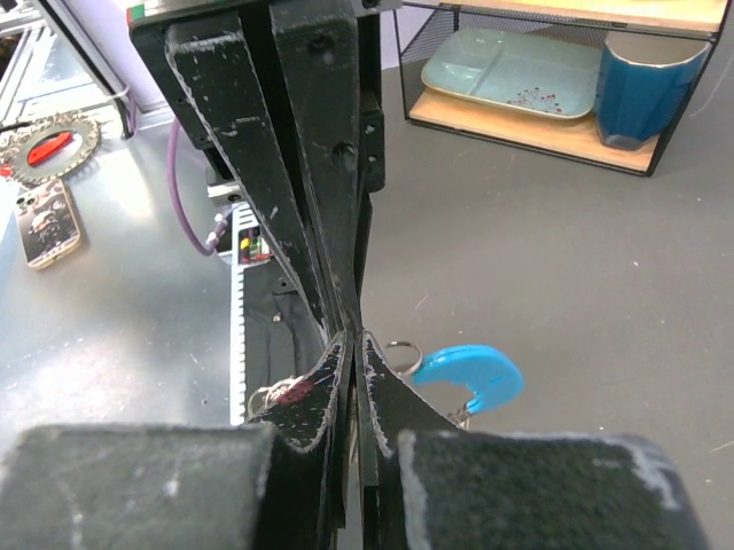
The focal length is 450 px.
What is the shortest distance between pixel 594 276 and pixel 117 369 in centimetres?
50.3

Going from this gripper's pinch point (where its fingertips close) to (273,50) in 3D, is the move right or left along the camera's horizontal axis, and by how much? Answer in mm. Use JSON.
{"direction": "left", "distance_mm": 23}

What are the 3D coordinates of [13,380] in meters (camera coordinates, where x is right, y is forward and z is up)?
(-0.394, 0.495, -0.114)

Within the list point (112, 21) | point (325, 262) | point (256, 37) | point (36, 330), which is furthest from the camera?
point (112, 21)

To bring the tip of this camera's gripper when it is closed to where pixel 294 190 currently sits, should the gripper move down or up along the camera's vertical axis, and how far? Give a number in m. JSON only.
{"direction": "up", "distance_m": 0.049}

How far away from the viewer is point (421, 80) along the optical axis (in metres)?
0.61

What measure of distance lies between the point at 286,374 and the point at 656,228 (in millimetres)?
401

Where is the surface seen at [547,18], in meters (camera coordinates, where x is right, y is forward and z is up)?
(0.166, 0.408, 0.239)

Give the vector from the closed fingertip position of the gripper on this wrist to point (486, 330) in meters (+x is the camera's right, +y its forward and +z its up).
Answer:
(0.119, 0.282, -0.030)

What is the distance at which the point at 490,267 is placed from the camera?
465 mm

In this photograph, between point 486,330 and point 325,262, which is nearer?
point 325,262

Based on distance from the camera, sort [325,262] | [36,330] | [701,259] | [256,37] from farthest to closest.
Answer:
[36,330], [701,259], [325,262], [256,37]

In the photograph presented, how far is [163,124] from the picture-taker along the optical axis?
68.8 centimetres

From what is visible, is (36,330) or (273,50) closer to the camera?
(273,50)

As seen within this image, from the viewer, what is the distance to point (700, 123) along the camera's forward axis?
1.673 ft

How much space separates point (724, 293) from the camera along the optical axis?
0.41 m

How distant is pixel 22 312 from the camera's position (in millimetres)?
544

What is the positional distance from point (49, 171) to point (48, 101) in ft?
0.69

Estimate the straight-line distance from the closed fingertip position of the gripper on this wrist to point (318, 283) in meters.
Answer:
0.02

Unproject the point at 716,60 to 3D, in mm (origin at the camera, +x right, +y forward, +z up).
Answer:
(436, 555, 273)

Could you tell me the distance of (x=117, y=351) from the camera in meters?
0.49

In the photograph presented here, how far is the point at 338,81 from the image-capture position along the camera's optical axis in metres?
0.13

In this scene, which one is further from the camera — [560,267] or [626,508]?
[560,267]

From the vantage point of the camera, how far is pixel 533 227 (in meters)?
0.48

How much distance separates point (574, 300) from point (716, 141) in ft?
0.87

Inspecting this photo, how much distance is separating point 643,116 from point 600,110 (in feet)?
0.14

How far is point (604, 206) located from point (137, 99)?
685mm
